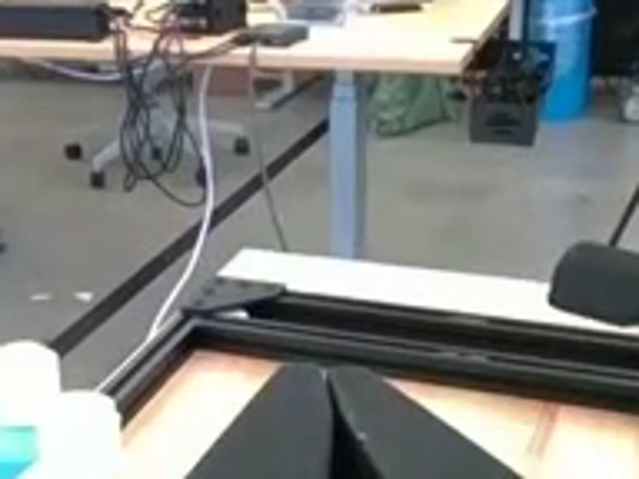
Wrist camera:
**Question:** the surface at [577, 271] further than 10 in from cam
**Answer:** yes

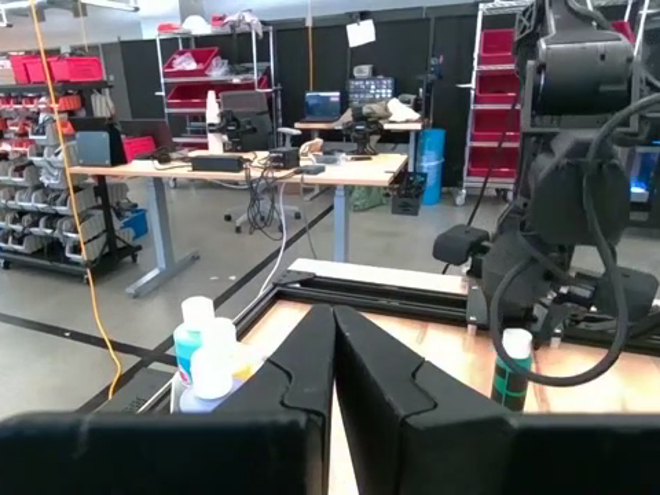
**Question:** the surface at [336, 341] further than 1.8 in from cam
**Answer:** yes

